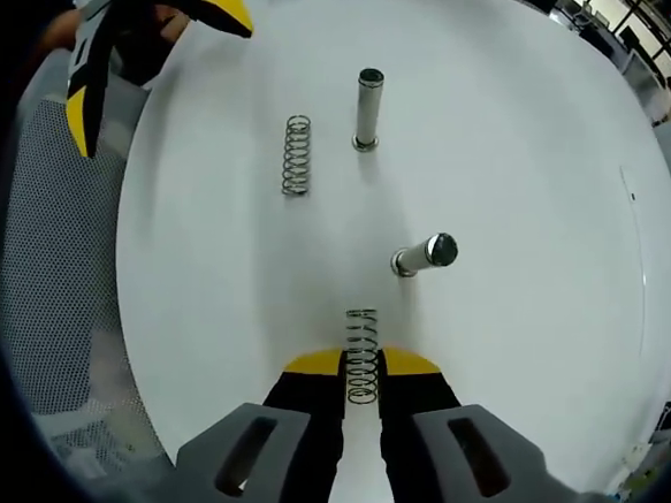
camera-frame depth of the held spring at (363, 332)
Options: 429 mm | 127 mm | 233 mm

127 mm

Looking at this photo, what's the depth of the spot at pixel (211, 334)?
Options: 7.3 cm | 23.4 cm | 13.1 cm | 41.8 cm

13.1 cm

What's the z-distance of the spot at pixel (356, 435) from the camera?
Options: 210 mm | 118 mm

118 mm

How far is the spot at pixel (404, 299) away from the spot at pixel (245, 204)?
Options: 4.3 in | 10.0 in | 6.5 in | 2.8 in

4.3 in

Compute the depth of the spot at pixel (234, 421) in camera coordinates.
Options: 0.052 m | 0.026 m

0.052 m

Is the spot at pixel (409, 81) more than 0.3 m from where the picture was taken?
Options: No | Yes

No

